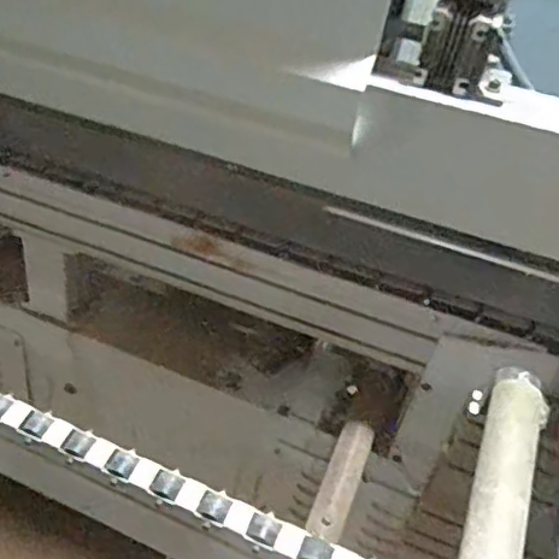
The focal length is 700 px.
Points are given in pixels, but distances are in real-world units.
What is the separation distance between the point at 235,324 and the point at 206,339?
57mm

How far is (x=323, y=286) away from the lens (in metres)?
0.981

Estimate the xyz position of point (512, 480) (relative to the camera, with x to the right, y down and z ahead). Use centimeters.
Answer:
(22.8, 20.1, 73.3)

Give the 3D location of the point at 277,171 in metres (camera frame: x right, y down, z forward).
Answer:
(-0.005, -0.135, 0.897)

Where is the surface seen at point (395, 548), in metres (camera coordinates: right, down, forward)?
(0.196, 0.466, 1.239)

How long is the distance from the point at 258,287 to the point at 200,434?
0.347 meters

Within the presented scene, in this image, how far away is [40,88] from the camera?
928 mm

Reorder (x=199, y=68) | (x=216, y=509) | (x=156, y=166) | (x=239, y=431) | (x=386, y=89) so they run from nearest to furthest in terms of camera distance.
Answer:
(x=216, y=509) → (x=386, y=89) → (x=199, y=68) → (x=156, y=166) → (x=239, y=431)

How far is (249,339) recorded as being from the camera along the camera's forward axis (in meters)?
1.220

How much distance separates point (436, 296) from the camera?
0.933m

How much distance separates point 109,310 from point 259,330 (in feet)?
0.909

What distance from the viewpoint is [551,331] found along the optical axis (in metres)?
0.907

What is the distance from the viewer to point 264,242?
96.7 centimetres

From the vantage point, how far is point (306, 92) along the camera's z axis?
2.652 feet

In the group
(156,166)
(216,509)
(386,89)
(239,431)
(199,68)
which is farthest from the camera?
(239,431)

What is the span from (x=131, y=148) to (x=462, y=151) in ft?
1.388

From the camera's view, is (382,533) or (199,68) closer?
(199,68)

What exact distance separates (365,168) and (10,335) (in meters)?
0.795

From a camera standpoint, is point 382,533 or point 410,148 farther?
point 382,533

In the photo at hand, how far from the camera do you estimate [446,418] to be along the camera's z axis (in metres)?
1.007

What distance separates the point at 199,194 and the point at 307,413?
442mm

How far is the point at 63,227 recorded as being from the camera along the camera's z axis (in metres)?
1.076

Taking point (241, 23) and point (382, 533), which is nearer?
point (241, 23)
